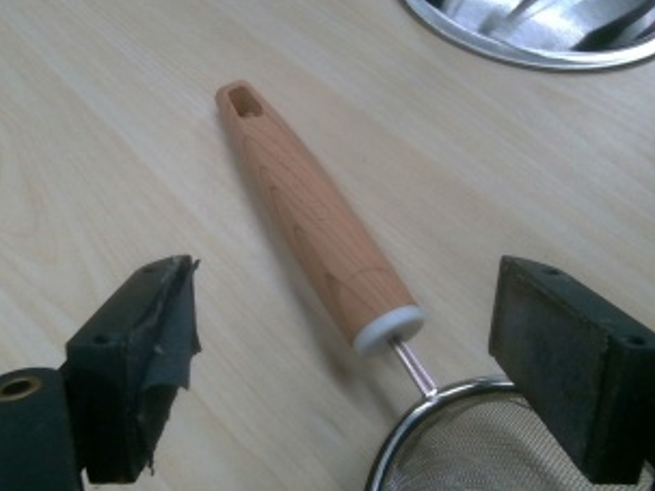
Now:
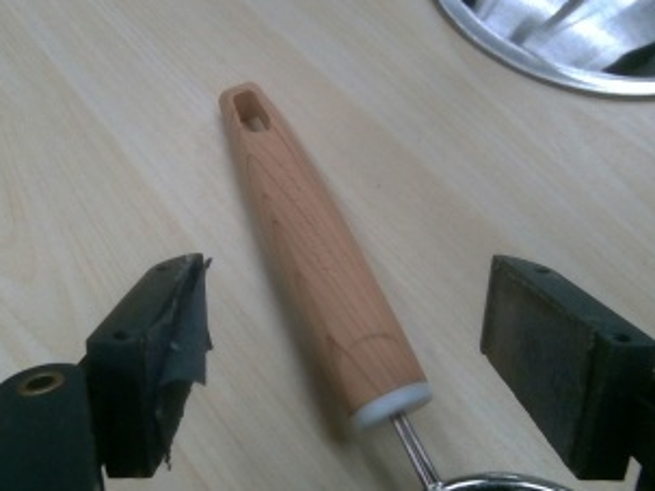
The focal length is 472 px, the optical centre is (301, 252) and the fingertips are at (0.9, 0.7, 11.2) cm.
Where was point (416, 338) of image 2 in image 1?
[407, 280]
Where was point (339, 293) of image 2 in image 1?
[334, 238]
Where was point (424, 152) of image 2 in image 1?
[403, 130]
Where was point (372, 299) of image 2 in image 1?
[364, 241]
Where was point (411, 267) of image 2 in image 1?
[399, 227]
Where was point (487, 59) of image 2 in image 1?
[455, 48]
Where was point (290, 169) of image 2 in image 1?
[284, 144]
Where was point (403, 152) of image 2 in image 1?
[384, 131]
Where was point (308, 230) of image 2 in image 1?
[303, 190]
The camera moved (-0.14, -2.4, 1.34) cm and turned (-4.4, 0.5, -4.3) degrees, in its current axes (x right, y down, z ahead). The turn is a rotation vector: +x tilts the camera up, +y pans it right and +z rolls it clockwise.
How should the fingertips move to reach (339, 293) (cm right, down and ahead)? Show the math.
Match in image 1: (334, 238)
Lens distortion: small
Corrected for the turn = (334, 238) rotated by (4.4, -0.5, 4.3) degrees = (332, 204)
Parallax in y = 204 - 293 = -89 px
Pixels from centre = 204 - 252 = -48 px
Depth = (focal length · move down - pixels from centre · move ahead) / parallax = (472 · (-2.4) - (-48) · 1.34) / (-89) = (-1132.8 - (-64.32)) / (-89) = -1068.48 / (-89) = 12.0 cm
Right of the camera = (x - centre x) · depth / focal length = (339 - 301) · 12.0 / 472 = 1.0 cm
Down from the camera = (y - centre y) · depth / focal length = (293 - 252) · 12.0 / 472 = 1.0 cm
Offset = (right, down, depth) - fingertips = (1.0, 1.0, 12.0) - (0.9, 0.7, 11.2) = (0.1, 0.3, 0.8) cm
Is that point where the fingertips would close? maybe
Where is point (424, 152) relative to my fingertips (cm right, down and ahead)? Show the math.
Match in image 1: (403, 130)
Lens distortion: small
Corrected for the turn = (403, 130) rotated by (4.4, -0.5, 4.3) degrees = (411, 99)
Parallax in y = 99 - 152 = -53 px
Pixels from centre = 99 - 252 = -153 px
Depth = (focal length · move down - pixels from centre · move ahead) / parallax = (472 · (-2.4) - (-153) · 1.34) / (-53) = (-1132.8 - (-205.02)) / (-53) = -927.78 / (-53) = 17.5 cm
Right of the camera = (x - centre x) · depth / focal length = (424 - 301) · 17.5 / 472 = 4.6 cm
Down from the camera = (y - centre y) · depth / focal length = (152 - 252) · 17.5 / 472 = -3.7 cm
Offset = (right, down, depth) - fingertips = (4.6, -3.7, 17.5) - (0.9, 0.7, 11.2) = (3.7, -4.4, 6.3) cm
Is that point where the fingertips would close? no
